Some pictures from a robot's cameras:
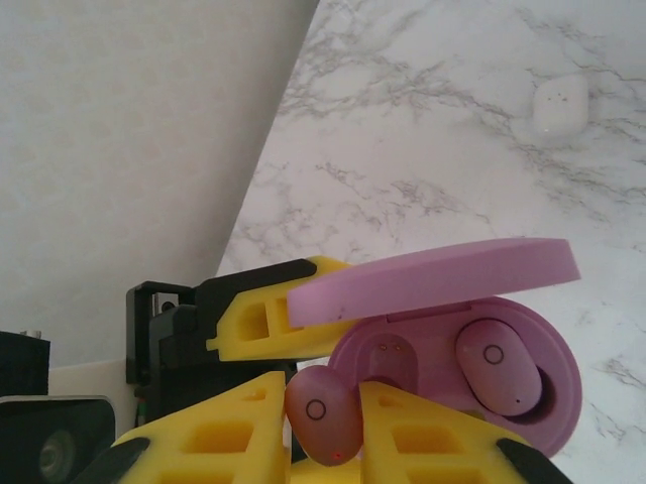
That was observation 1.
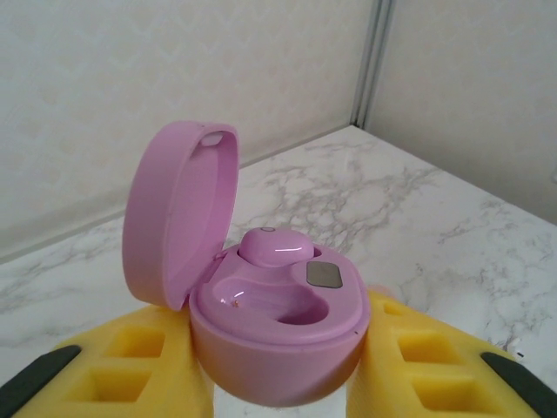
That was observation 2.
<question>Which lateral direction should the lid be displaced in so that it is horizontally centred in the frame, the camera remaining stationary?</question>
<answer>right</answer>
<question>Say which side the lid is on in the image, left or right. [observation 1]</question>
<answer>right</answer>
